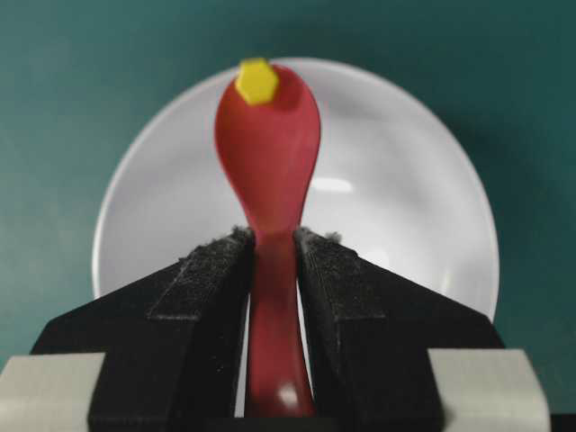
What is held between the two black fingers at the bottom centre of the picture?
A red spoon
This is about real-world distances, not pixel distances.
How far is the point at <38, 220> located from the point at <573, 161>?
26.8cm
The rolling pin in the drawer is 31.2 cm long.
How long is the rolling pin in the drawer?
The rolling pin in the drawer is 31.2 cm long.
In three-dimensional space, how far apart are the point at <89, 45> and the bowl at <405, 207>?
19.4cm
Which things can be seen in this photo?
A red spoon, a small yellow piece, a round white dish, a teal surface and the black and white gripper fingers are in view.
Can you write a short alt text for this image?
A gripper holds a red spoon with a small yellow piece at its end over a round white dish.
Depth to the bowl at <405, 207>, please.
24.6cm
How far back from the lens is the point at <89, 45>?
31.7cm
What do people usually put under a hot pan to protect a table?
A trivet
